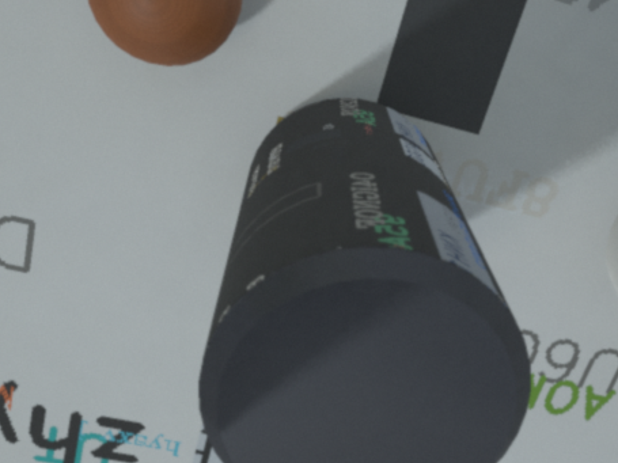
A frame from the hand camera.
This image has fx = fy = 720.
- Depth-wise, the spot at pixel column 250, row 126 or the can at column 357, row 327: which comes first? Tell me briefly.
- The can at column 357, row 327 sits closer.
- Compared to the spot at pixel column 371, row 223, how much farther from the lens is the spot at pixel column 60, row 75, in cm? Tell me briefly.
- 9.6 centimetres.
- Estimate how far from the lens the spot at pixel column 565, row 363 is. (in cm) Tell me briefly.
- Its depth is about 28.0 centimetres.
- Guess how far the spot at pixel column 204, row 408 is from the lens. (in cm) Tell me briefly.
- Roughly 14.2 centimetres.
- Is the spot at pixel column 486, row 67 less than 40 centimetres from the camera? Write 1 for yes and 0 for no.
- 1
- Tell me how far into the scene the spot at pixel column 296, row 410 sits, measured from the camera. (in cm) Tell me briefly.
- Its depth is about 13.9 centimetres.
